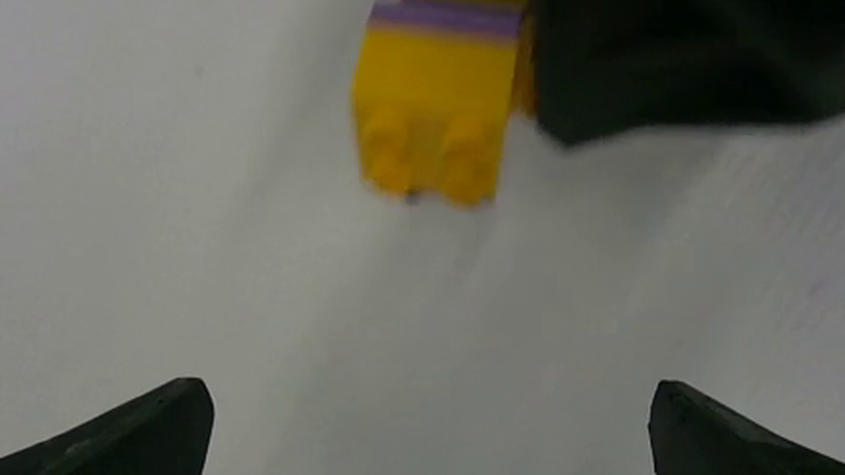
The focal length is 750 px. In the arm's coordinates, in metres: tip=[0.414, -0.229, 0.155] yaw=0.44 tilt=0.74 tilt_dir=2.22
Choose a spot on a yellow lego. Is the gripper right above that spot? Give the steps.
Yellow lego: at (435, 84)
Going straight down, the gripper lands at: (513, 293)
Offset right in the image ≈ 0.001 m
Offset up in the image ≈ 0.060 m
Image right, in the arm's axes = (cos(yaw), sin(yaw)) = (cos(0.44), sin(0.44)) = (0.905, 0.426)
Image up, in the arm's axes = (-sin(yaw), cos(yaw)) = (-0.426, 0.905)
Move = offset right × image right + offset up × image up = 0.001 × (0.905, 0.426) + 0.060 × (-0.426, 0.905) = (-0.025, 0.055) m
New position = tip + move = (0.414, -0.229) + (-0.025, 0.055) = (0.389, -0.174) m
Distance to move = √((-0.025)² + 0.055²) = 0.060 m
Lined up (within 0.02 m)? 0.060 ≥ 0.02, so no
